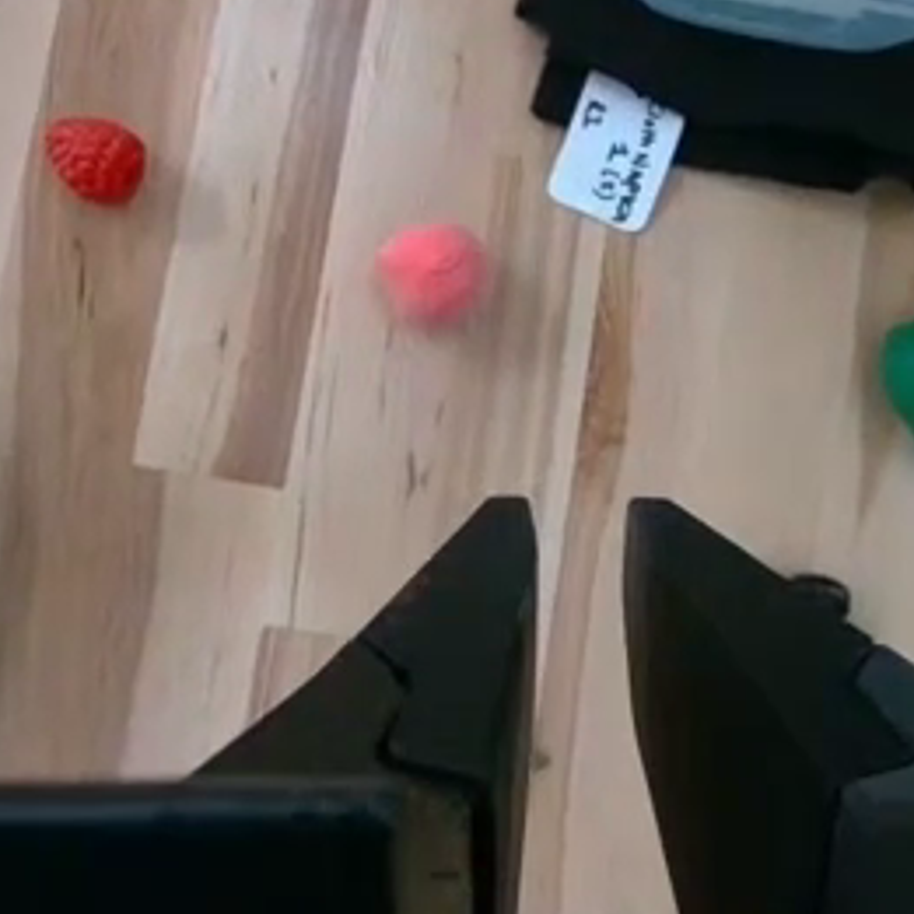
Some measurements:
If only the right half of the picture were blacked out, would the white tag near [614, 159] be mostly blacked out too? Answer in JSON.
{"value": "yes"}
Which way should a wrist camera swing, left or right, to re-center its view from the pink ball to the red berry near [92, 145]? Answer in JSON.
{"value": "left"}
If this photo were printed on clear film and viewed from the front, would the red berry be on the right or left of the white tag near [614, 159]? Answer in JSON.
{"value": "left"}
